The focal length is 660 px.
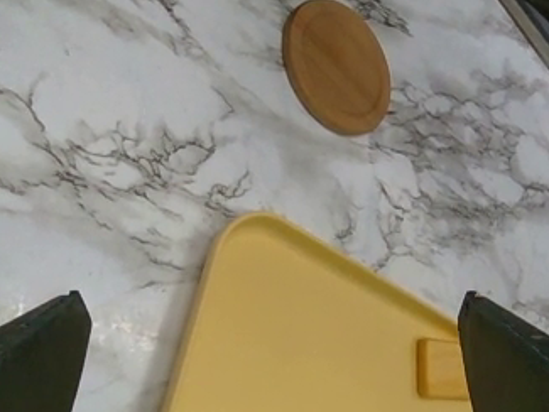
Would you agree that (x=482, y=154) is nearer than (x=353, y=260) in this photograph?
No

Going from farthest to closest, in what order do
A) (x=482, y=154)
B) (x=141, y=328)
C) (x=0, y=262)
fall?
1. (x=482, y=154)
2. (x=141, y=328)
3. (x=0, y=262)

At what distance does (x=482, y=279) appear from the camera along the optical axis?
18.73 inches

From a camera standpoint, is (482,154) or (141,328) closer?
(141,328)

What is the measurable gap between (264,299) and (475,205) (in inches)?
8.81

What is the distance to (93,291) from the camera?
11.37 inches

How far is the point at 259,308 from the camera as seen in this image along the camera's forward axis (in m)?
0.339

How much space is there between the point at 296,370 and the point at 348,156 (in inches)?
5.56

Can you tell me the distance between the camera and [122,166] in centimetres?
31.2

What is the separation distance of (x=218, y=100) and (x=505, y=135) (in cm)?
29.1

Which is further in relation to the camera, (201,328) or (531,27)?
(531,27)

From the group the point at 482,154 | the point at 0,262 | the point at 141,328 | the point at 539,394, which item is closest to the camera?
the point at 539,394

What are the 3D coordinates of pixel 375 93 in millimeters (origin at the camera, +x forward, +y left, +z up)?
(437, -67, 74)

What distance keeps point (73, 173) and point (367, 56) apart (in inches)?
8.85

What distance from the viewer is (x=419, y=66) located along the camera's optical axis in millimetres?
488

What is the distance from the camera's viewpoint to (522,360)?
10.7 cm

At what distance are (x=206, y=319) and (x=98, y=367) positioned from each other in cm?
5.7

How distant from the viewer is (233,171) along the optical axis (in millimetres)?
354

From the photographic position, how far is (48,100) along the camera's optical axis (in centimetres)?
29.7

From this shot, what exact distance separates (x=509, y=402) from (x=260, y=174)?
26.2cm

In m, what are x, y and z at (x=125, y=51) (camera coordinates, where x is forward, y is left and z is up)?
(0.330, 0.073, 0.076)

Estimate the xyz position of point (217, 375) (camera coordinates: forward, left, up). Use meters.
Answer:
(0.313, 0.027, -0.081)

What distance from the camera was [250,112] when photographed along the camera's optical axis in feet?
1.222
